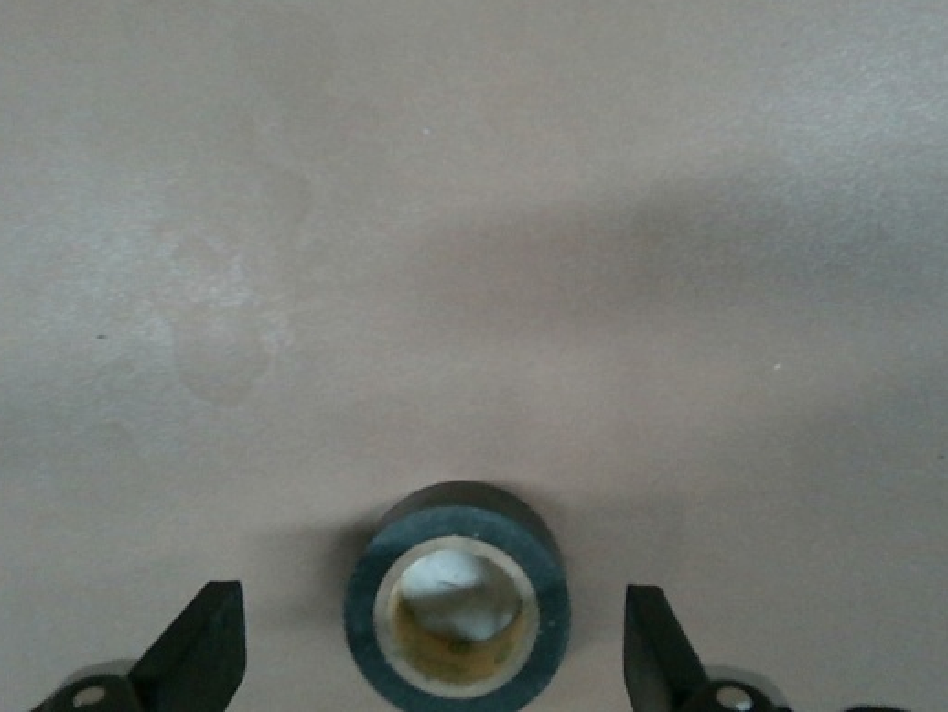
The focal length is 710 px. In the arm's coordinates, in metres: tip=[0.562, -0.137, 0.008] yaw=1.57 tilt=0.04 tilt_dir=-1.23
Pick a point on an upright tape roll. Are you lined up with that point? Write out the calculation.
Upright tape roll: pixel (454, 603)
Where the gripper would land: (439, 606)
Error right in the image ~ 0.004 m
Error up in the image ~ 0.001 m
Image right, in the arm's axes = (cos(yaw), sin(yaw)) = (cos(1.57), sin(1.57)) = (0.001, 1.000)
Image up, in the arm's axes = (-sin(yaw), cos(yaw)) = (-1.000, 0.001)
Move = error right * image right + error up * image up = 0.004 * (0.001, 1.000) + 0.001 * (-1.000, 0.001) = (-0.001, 0.004) m
New position = tip + move = (0.562, -0.137) + (-0.001, 0.004) = (0.561, -0.133) m
Distance to move = sqrt((-0.001)**2 + 0.004**2) = 0.004 m
Lined up (within 0.02 m)? 0.004 < 0.02, so yes
